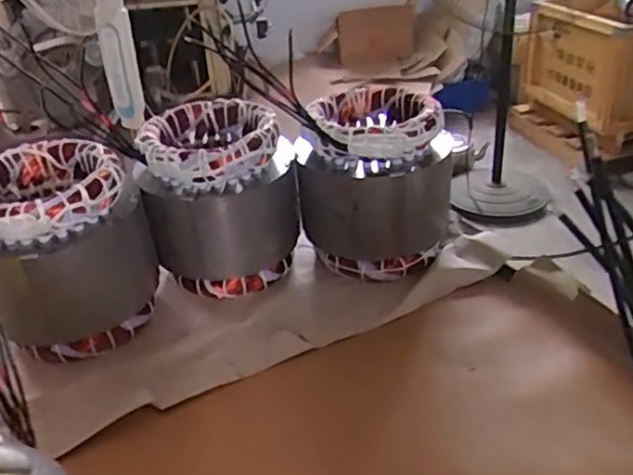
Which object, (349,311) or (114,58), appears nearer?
(349,311)

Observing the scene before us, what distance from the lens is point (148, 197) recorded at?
1.818 feet

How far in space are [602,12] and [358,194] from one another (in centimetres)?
240.0

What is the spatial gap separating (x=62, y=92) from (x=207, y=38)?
0.62m

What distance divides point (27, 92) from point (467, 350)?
257.6 cm

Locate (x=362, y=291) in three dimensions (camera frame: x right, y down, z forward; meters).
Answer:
(0.046, 0.054, 0.612)

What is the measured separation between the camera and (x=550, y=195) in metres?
2.44

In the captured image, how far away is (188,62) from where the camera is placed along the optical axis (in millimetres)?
2626

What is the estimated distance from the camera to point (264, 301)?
0.61 meters

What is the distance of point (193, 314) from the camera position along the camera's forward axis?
0.60 metres

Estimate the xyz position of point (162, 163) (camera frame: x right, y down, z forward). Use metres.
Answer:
(-0.135, -0.065, 0.541)

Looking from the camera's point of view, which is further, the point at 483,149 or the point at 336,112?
the point at 483,149

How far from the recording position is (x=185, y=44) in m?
2.59

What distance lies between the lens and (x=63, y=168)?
57.0 cm

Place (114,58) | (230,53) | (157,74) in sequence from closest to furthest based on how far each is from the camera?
1. (114,58)
2. (157,74)
3. (230,53)

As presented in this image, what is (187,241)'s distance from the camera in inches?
22.63

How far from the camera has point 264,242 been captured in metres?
0.59

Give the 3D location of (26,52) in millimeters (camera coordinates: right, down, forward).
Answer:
(-1165, -744, 2475)

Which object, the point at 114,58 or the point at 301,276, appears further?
the point at 114,58

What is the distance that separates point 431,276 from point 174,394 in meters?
0.27

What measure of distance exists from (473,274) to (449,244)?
0.05 m

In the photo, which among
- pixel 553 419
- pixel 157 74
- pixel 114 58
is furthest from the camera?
pixel 157 74

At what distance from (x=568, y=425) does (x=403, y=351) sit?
0.14 metres
